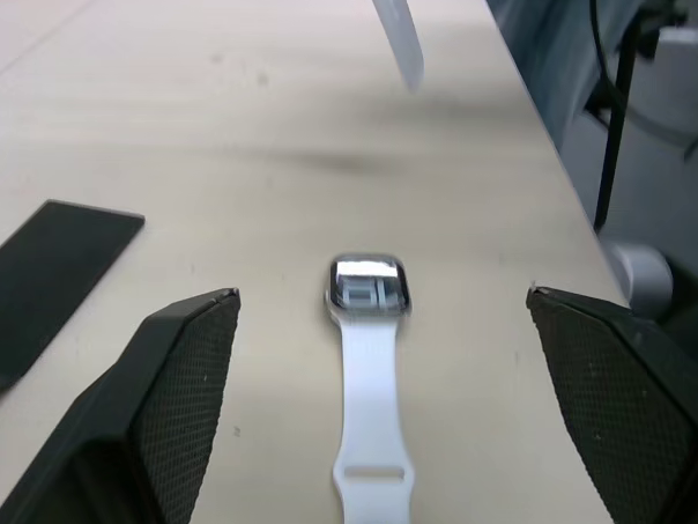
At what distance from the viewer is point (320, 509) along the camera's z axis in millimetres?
139

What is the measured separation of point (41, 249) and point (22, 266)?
12 millimetres

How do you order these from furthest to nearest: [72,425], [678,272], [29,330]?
[678,272], [29,330], [72,425]

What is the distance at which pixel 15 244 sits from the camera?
21.5 cm

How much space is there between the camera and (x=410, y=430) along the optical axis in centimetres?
15.8

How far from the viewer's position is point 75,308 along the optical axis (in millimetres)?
192

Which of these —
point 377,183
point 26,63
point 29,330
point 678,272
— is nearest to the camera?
point 29,330

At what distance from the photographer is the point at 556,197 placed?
0.836 ft

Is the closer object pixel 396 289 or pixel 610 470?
pixel 610 470

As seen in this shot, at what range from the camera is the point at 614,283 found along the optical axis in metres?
0.210

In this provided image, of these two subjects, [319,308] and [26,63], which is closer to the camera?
[319,308]

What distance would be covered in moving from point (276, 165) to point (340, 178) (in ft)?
0.129

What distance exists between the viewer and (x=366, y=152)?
277 mm

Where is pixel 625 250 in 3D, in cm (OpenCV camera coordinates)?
(30.7, -1.3, 49.5)

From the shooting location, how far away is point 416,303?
198 millimetres

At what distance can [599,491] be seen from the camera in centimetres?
7.7

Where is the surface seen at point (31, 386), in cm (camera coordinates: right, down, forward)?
(-12.0, 4.7, 16.9)

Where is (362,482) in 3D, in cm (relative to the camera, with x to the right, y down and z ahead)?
(0.4, 7.1, 14.5)

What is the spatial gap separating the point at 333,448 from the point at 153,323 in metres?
0.098

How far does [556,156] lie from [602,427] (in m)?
0.242

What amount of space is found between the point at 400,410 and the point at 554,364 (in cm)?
8.1

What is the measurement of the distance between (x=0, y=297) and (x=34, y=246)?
31mm
